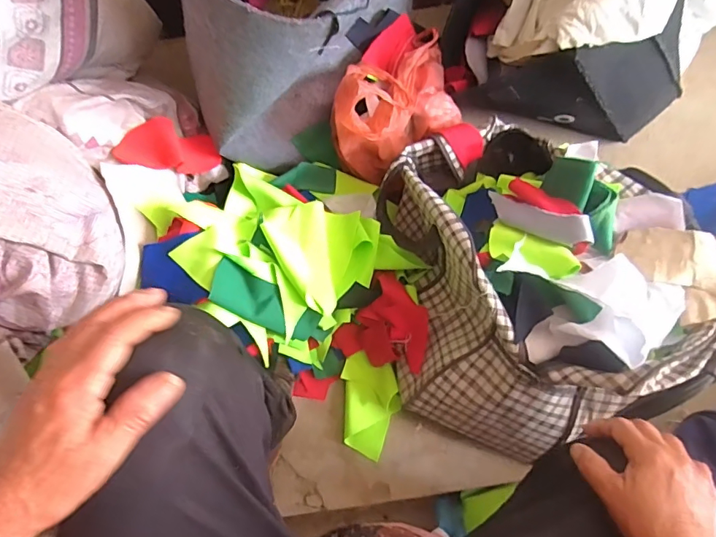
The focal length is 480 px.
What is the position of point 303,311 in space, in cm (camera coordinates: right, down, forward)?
(-7.4, 5.8, 64.8)

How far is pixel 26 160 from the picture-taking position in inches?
21.59

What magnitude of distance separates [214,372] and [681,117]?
95.1cm

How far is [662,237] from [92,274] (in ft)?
2.283

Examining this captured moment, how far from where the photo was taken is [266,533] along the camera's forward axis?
1.140 feet

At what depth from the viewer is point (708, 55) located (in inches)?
36.36

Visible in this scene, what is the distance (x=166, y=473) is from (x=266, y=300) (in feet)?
1.102

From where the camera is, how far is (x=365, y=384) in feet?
2.363

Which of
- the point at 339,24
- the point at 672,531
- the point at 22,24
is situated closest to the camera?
the point at 672,531

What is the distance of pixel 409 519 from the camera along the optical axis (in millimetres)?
750

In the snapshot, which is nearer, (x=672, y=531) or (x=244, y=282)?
(x=672, y=531)

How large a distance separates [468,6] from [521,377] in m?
0.593

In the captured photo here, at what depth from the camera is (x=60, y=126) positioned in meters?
0.650

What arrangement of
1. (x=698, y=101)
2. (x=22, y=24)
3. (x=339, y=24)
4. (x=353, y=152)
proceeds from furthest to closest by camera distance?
(x=698, y=101), (x=353, y=152), (x=22, y=24), (x=339, y=24)

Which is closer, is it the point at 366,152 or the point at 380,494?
the point at 380,494

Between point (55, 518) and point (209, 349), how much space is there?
0.406 feet

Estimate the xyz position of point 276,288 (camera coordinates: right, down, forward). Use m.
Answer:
(-0.109, 0.027, 0.641)

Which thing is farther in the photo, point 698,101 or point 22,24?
point 698,101

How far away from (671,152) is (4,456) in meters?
1.009

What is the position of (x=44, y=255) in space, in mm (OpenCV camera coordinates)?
(-358, -15, 547)

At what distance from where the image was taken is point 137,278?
0.657m

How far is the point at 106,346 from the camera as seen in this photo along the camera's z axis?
288 mm

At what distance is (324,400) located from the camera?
72.6cm
